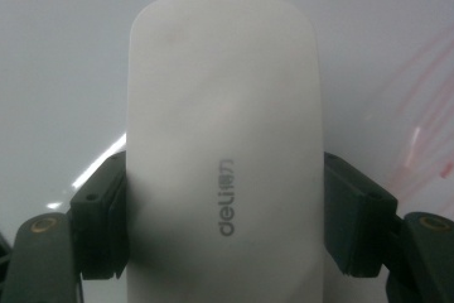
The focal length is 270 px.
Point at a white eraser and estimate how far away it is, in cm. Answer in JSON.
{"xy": [226, 200], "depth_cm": 8.0}
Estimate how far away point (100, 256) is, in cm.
7.0
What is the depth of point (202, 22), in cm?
8.5
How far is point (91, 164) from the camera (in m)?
0.113
